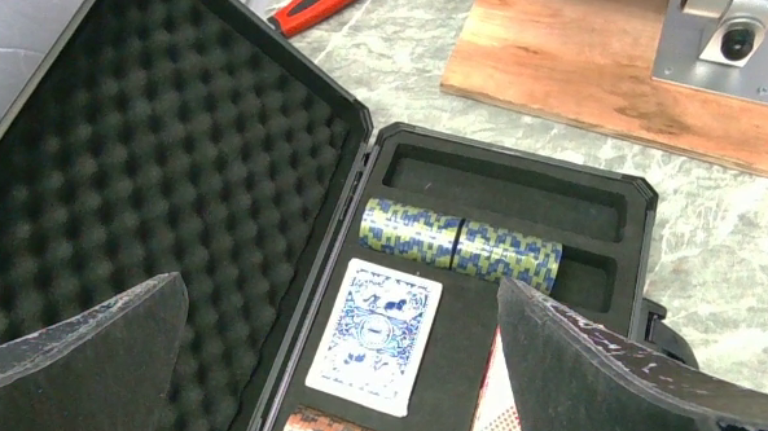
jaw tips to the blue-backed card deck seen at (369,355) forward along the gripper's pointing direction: 8.1 centimetres
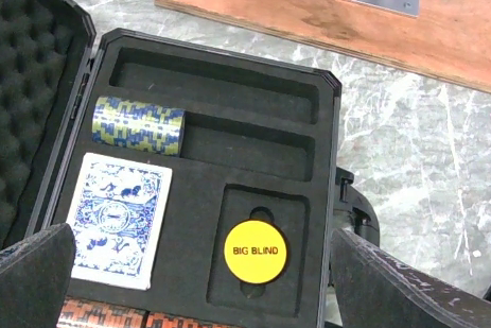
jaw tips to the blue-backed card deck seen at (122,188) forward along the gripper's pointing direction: 12.6 centimetres
